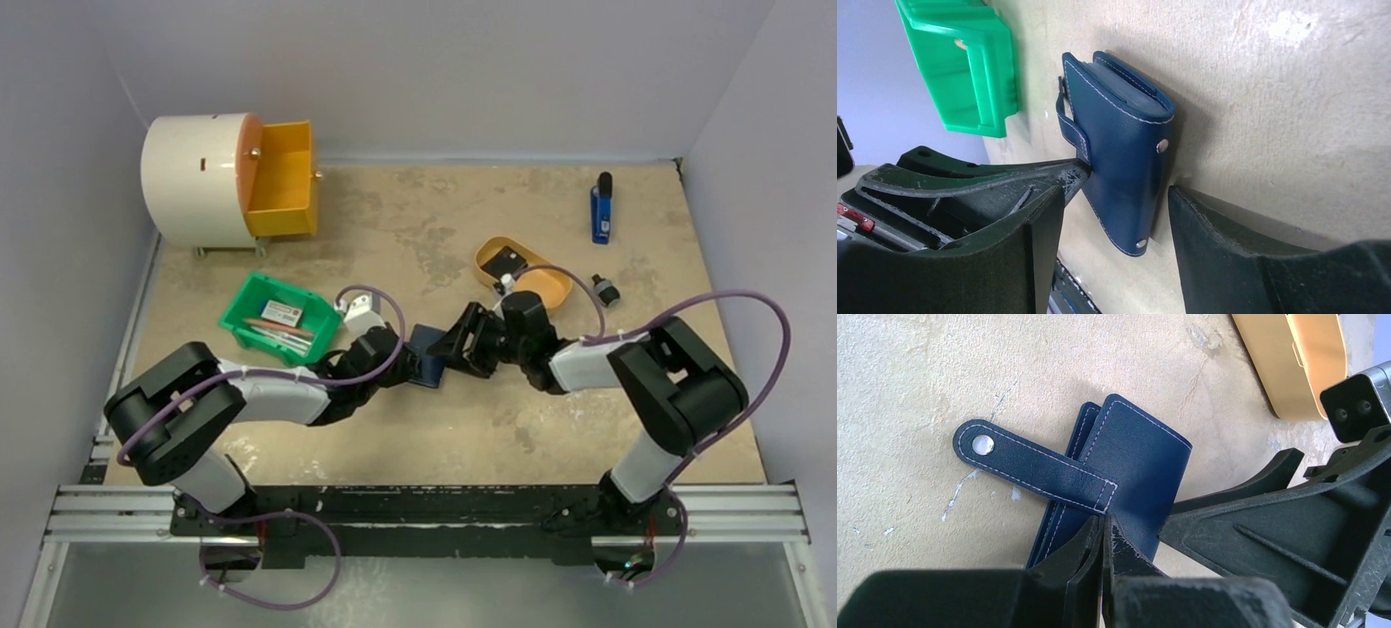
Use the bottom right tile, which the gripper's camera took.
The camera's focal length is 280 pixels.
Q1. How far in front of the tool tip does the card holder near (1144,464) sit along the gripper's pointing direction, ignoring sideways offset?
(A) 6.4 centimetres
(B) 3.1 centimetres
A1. (B)

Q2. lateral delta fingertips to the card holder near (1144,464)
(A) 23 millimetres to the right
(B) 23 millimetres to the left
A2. (A)

